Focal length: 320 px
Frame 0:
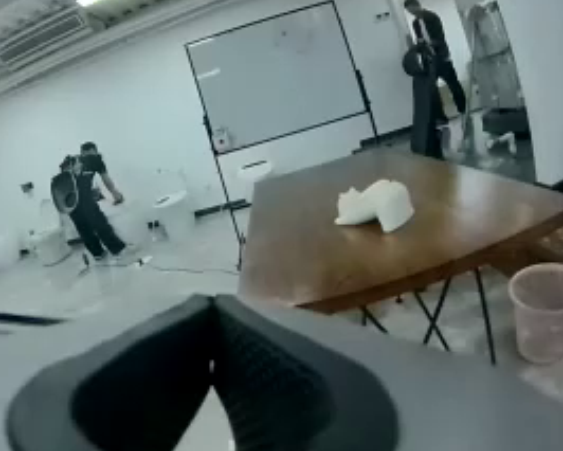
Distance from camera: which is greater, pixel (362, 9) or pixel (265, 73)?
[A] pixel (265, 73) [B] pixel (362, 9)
[B] pixel (362, 9)
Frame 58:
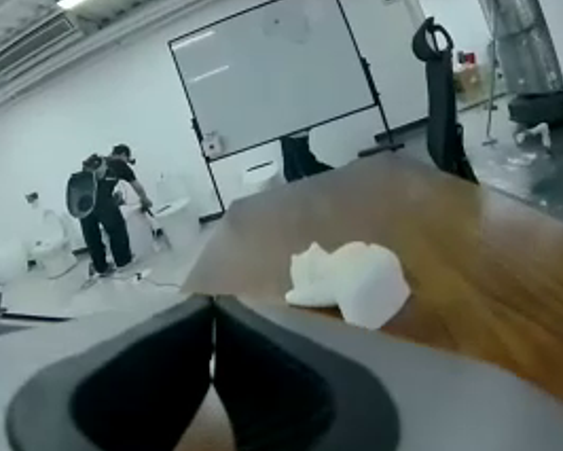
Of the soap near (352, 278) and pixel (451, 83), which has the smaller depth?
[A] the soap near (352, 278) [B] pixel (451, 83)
[A] the soap near (352, 278)
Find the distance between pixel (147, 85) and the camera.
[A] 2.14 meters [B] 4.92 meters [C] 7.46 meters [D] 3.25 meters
[D] 3.25 meters
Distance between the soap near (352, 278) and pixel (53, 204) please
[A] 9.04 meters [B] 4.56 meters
[B] 4.56 meters
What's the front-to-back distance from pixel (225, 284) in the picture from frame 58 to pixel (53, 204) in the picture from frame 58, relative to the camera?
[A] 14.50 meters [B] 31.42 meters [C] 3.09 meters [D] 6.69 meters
[C] 3.09 meters
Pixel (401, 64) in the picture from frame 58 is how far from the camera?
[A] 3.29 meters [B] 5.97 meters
[A] 3.29 meters
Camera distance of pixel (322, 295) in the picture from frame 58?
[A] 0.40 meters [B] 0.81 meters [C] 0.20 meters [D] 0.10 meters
[A] 0.40 meters
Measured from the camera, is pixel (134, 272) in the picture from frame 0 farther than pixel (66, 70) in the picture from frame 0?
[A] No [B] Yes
[A] No
